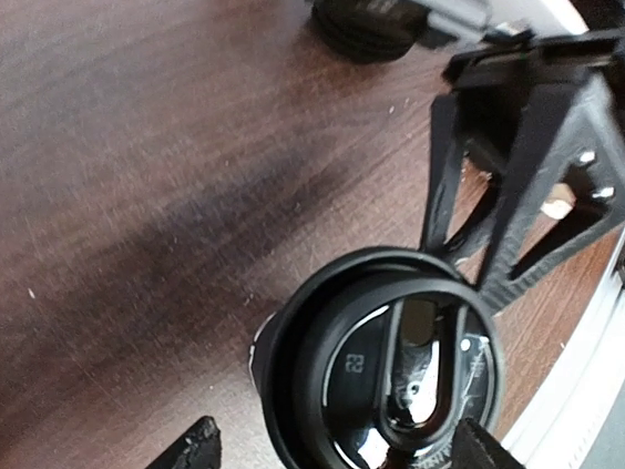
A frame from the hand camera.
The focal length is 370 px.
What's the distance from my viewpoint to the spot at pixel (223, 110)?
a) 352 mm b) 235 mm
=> b)
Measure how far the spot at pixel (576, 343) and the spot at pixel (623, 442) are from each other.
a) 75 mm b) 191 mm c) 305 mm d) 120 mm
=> b)
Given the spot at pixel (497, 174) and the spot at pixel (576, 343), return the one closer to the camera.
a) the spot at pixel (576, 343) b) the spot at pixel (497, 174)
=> b)
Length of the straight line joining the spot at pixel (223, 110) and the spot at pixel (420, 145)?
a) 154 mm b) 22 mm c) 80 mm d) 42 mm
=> a)
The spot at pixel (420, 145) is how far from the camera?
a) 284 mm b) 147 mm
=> a)
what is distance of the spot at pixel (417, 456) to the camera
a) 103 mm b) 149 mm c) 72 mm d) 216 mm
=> a)
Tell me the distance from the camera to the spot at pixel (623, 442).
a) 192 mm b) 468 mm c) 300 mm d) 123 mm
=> c)
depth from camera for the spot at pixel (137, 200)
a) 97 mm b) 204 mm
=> b)
